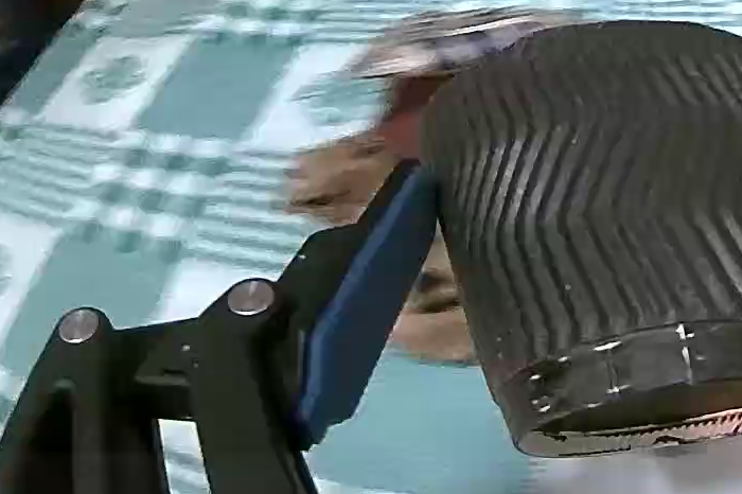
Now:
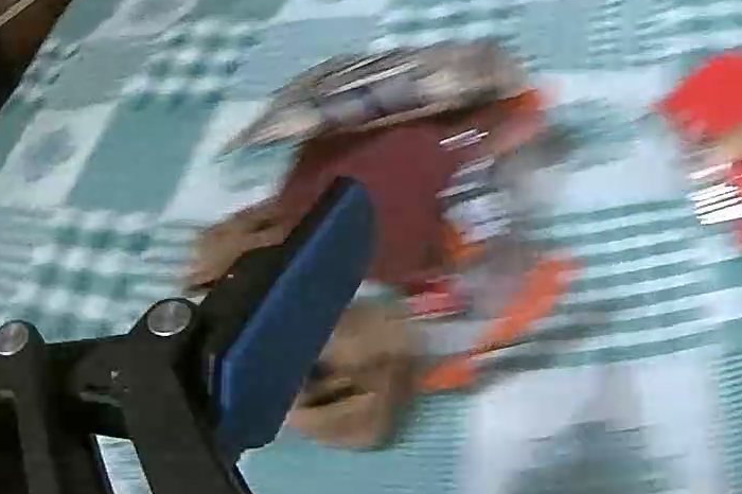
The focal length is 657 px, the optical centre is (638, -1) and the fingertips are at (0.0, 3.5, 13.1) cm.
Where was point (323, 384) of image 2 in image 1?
[431, 294]
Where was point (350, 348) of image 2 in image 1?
[450, 268]
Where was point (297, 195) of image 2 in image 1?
[398, 131]
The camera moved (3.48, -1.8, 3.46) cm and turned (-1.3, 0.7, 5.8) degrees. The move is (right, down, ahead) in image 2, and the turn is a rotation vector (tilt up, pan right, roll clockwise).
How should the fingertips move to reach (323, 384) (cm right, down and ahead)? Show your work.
Same point in image 1: (431, 294)
Lens distortion: too large to triangulate
Depth by eye ≈ 15.6 cm
Right of the camera ≈ -9.5 cm
Down from the camera ≈ 11.6 cm
Offset = (right, down, depth) - fingertips = (-9.5, 11.6, 15.6) - (0.0, 3.5, 13.1) = (-9.5, 8.1, 2.5) cm
Would the fingertips close on that exact spot? no
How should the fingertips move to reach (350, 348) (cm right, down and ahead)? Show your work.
Same point in image 1: (450, 268)
Lens distortion: too large to triangulate
Depth by eye ≈ 16.8 cm
Right of the camera ≈ -8.9 cm
Down from the camera ≈ 10.8 cm
Offset = (right, down, depth) - fingertips = (-8.9, 10.8, 16.8) - (0.0, 3.5, 13.1) = (-8.9, 7.3, 3.7) cm
Would the fingertips close on that exact spot? no
